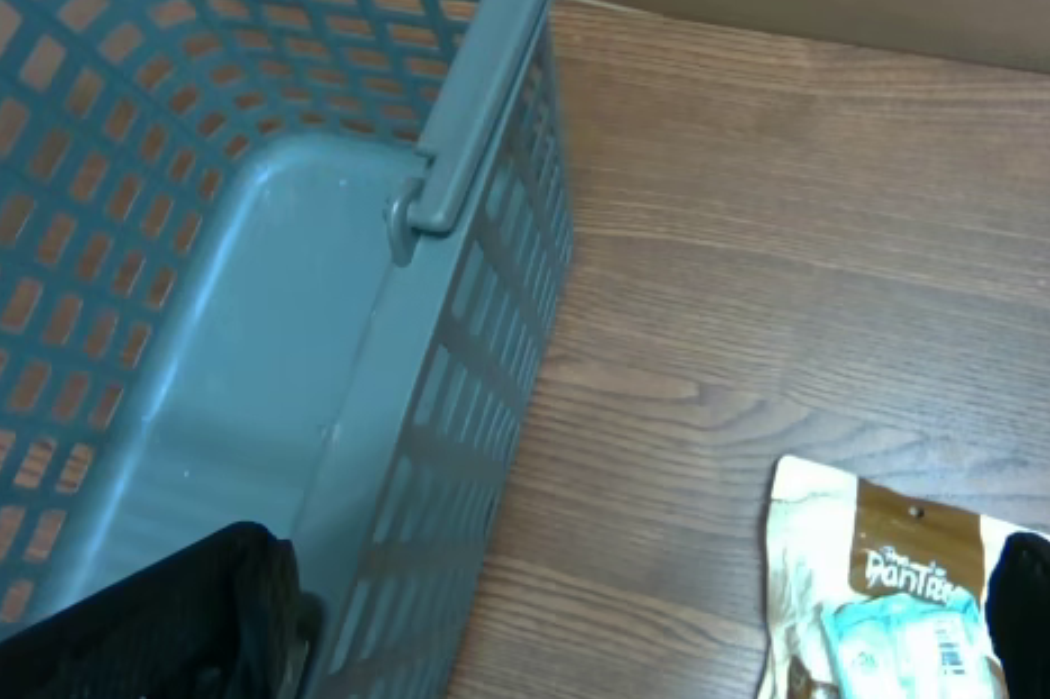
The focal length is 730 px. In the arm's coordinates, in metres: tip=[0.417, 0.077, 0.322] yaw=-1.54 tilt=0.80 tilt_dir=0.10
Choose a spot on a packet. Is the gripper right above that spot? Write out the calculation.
Packet: at (884, 556)
Where the gripper would land: (670, 569)
Gap right in the image ~ 0.109 m
Gap up in the image ~ 0.007 m
Image right, in the arm's axes = (cos(yaw), sin(yaw)) = (cos(-1.54), sin(-1.54)) = (0.031, -1.000)
Image up, in the arm's axes = (-sin(yaw), cos(yaw)) = (1.000, 0.031)
Move = gap right * image right + gap up * image up = 0.109 * (0.031, -1.000) + 0.007 * (1.000, 0.031) = (0.010, -0.109) m
Target = tip + move = (0.417, 0.077) + (0.010, -0.109) = (0.427, -0.032) m
Distance to move = sqrt(0.010**2 + (-0.109)**2) = 0.109 m
Lined up (within 0.02 m)? 0.109 >= 0.02, so no
